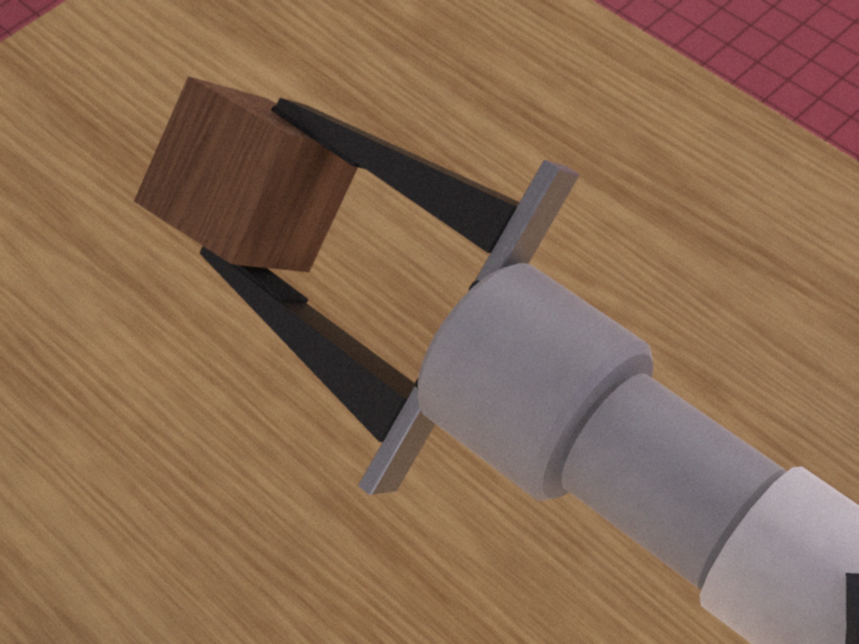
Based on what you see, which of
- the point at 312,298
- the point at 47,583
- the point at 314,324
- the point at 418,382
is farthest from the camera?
the point at 312,298

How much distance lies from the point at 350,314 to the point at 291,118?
11.8 centimetres

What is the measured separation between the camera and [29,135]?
2.218ft

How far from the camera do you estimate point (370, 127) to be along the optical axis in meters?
0.67

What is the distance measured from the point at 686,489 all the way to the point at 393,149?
146 mm

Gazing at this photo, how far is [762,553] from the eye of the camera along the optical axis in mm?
417

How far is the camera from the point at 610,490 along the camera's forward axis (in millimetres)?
443

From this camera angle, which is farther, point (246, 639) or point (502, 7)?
point (502, 7)

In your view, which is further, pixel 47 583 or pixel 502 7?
pixel 502 7

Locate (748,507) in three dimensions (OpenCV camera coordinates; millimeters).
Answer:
(88, 51, 426)

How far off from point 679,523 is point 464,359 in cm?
7.9

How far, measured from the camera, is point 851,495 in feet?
1.82

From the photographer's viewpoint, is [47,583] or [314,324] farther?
[47,583]

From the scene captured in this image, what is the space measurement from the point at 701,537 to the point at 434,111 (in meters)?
0.30

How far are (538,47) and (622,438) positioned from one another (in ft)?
0.98

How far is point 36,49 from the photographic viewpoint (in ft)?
2.32

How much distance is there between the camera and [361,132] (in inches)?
20.00

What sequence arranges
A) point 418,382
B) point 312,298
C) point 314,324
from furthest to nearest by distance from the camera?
point 312,298 → point 314,324 → point 418,382

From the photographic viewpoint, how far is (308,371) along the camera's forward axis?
59.6 centimetres

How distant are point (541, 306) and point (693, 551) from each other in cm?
8.4

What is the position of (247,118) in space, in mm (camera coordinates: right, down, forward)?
(-59, -66, 503)

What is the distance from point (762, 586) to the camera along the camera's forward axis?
0.42m

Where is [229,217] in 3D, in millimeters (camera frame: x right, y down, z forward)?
(-65, -34, 506)
